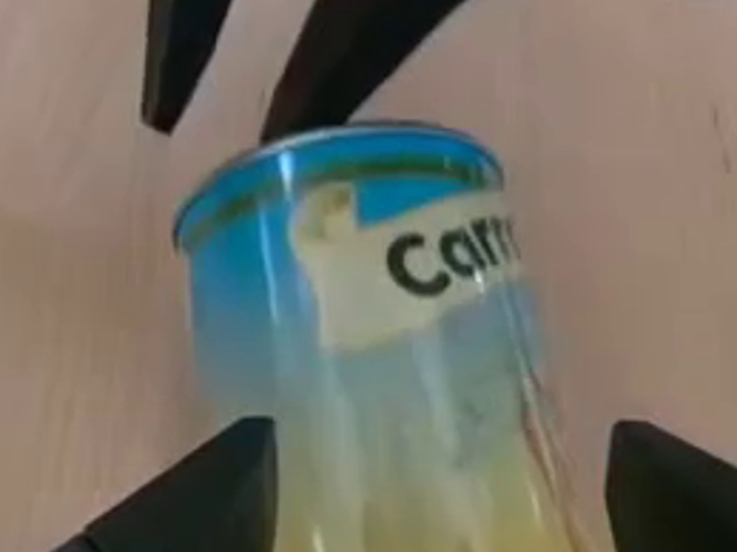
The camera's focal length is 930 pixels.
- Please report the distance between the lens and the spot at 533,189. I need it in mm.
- 258 millimetres
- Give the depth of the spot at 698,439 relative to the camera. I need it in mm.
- 238 millimetres
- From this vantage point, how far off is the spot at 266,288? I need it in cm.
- 15.5 centimetres
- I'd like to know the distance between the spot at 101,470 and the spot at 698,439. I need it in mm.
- 148 millimetres
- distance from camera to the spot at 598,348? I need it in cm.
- 24.1 centimetres
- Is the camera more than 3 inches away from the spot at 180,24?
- yes
